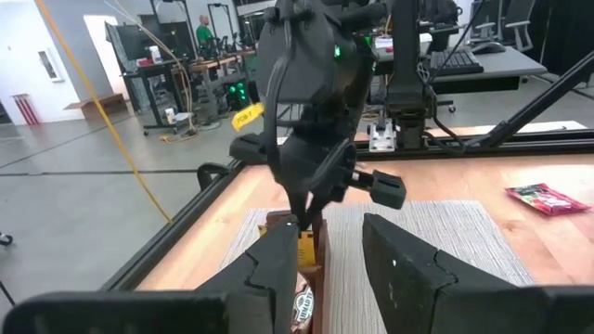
[INFO] lens-to-spot at pixel 445,241 distance: 0.37m
[INFO] depth of the spot at pixel 387,105: 0.57m
[INFO] straight-line distance the spot at pixel 102,57 to the spot at pixel 149,259: 5.89m
[INFO] the spot at pixel 149,259 depth estimate: 0.40m
[INFO] the spot at pixel 102,57 distance to camera: 4.99m
[INFO] d(the spot at pixel 83,163, the spot at pixel 93,241): 2.01m
[INFO] farther one between the spot at pixel 83,163 and the spot at pixel 93,241: the spot at pixel 83,163
[INFO] range to the spot at pixel 347,208: 0.47m
